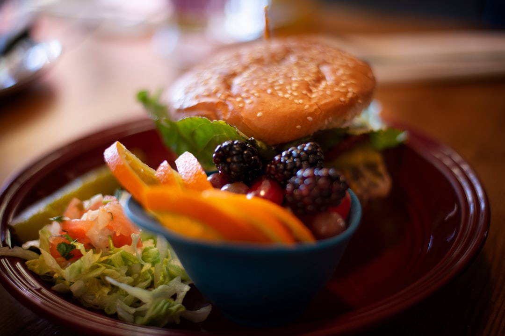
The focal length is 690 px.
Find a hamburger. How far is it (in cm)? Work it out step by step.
Pixel: (282, 107)
Edge pixels: (142, 91), (401, 132)
Apparent size = sqrt((401 - 142)**2 + (132 - 91)**2) = 262 px
Real size ~ 13.0 cm
Distance from the camera = focal length * real size / apparent size = 690 * 13.0 / 262 = 34.2 cm
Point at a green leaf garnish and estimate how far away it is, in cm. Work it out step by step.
Pixel: (195, 133)
Edge pixels: (137, 96), (269, 158)
Apparent size = sqrt((269 - 137)**2 + (158 - 96)**2) = 146 px
Real size ~ 7.0 cm
Distance from the camera = focal length * real size / apparent size = 690 * 7.0 / 146 = 33.1 cm
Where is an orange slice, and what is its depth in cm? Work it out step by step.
Pixel: (202, 211)
Edge pixels: (145, 189), (270, 240)
Apparent size = sqrt((270 - 145)**2 + (240 - 189)**2) = 135 px
Real size ~ 4.7 cm
Distance from the camera = focal length * real size / apparent size = 690 * 4.7 / 135 = 24.0 cm
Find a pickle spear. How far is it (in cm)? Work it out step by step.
Pixel: (61, 202)
Edge pixels: (10, 232), (111, 172)
Apparent size = sqrt((111 - 10)**2 + (232 - 172)**2) = 117 px
Real size ~ 5.7 cm
Distance from the camera = focal length * real size / apparent size = 690 * 5.7 / 117 = 33.6 cm
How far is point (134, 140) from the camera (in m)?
0.41
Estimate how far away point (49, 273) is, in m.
0.29
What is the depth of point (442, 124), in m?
0.46
